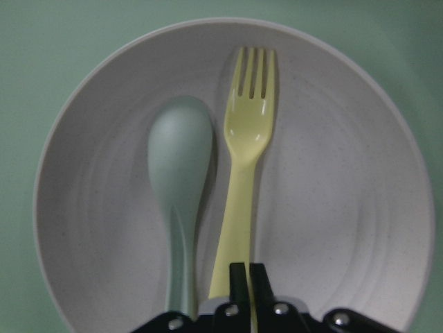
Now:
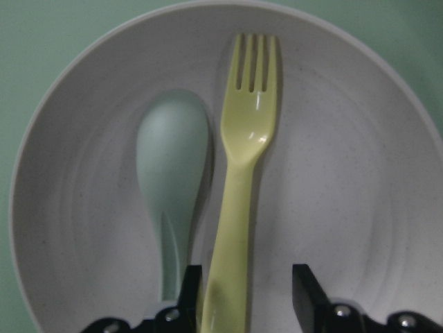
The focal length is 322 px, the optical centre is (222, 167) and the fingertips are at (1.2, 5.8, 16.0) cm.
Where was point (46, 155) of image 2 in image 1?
[66, 156]
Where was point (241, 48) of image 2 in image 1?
[243, 60]
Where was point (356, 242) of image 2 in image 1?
[344, 232]
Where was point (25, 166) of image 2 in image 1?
[47, 165]
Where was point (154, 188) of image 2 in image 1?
[164, 184]
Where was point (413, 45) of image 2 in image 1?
[393, 57]
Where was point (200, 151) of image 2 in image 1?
[205, 151]
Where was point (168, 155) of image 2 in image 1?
[177, 155]
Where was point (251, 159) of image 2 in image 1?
[253, 158]
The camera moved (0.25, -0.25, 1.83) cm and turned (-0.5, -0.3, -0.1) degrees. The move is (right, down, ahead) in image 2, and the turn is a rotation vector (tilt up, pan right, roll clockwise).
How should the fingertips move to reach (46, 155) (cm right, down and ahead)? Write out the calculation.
Match in image 1: (66, 156)
Lens distortion: small
Without the rotation = (66, 156) rotated by (0.5, 0.3, 0.1) degrees = (68, 153)
Shift in x = 68 - 46 = 22 px
Pixels from centre = 68 - 222 = -154 px
Depth = (focal length * move right - pixels from centre * move ahead) / shift = (322 * 0.25 - (-154) * 1.83) / 22 = (80.5 - (-281.82)) / 22 = 362.32 / 22 = 16.5 cm
Right of the camera = (x - centre x) * depth / focal length = (46 - 222) * 16.5 / 322 = -9.0 cm
Down from the camera = (y - centre y) * depth / focal length = (155 - 167) * 16.5 / 322 = -0.6 cm
From the fingertips = (right, down, depth) - fingertips = (-9.0, -0.6, 16.5) - (1.2, 5.8, 16.0) = (-10.2, -6.4, 0.5) cm
Is that point where the fingertips would close? no
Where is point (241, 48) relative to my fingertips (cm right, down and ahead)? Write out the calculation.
Match in image 1: (243, 60)
Lens distortion: small
Without the rotation = (243, 60) rotated by (0.5, 0.3, 0.1) degrees = (245, 57)
Shift in y = 57 - 48 = 9 px, too small to triangulate
Estimated depth ~ 14.6 cm
Right of the camera = (x - centre x) * depth / focal length = (241 - 222) * 14.6 / 322 = 0.9 cm
Down from the camera = (y - centre y) * depth / focal length = (48 - 167) * 14.6 / 322 = -5.4 cm
From the fingertips = (right, down, depth) - fingertips = (0.9, -5.4, 14.6) - (1.2, 5.8, 16.0) = (-0.3, -11.2, -1.4) cm
Is that point where the fingertips would close? no
